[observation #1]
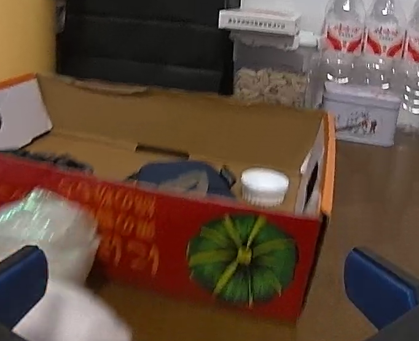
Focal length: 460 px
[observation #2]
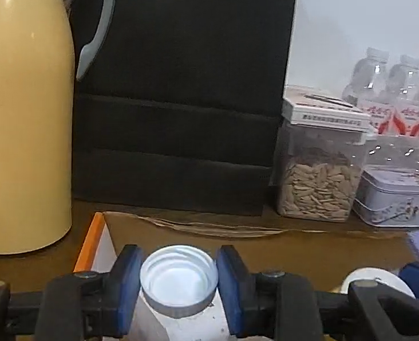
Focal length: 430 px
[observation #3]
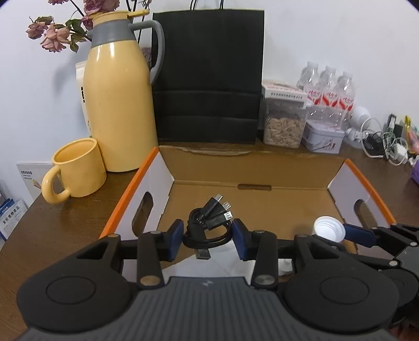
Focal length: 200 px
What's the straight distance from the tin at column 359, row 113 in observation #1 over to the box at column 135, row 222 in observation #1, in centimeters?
41.6 cm.
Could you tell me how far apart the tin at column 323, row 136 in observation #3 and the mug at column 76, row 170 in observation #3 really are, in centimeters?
54.0 cm.
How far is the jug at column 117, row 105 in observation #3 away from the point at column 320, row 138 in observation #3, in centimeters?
45.9 cm.
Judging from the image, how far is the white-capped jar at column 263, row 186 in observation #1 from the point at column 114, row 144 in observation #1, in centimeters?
18.7 cm.
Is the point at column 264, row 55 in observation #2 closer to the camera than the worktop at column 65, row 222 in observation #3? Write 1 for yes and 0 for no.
0
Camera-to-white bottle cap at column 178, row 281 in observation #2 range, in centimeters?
13.3 cm.
